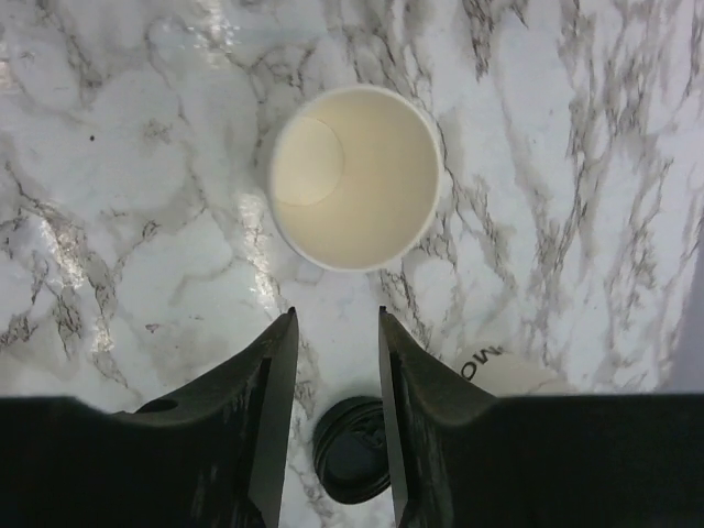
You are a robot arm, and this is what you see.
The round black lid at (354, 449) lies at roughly 0.373m from the camera.
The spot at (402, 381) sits 0.090m from the camera.
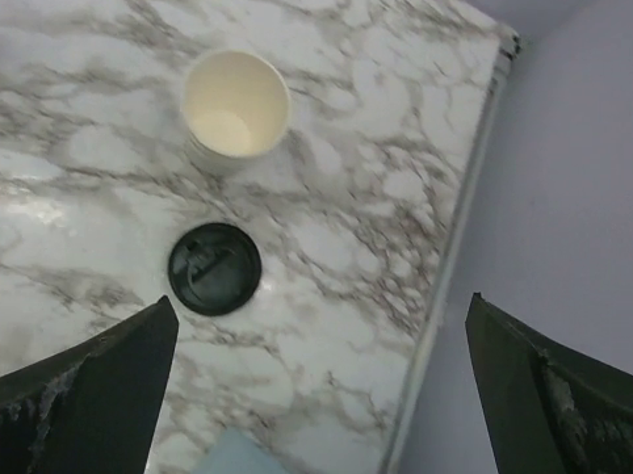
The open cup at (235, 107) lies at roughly 0.434m from the camera.
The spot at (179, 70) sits 0.543m from the camera.
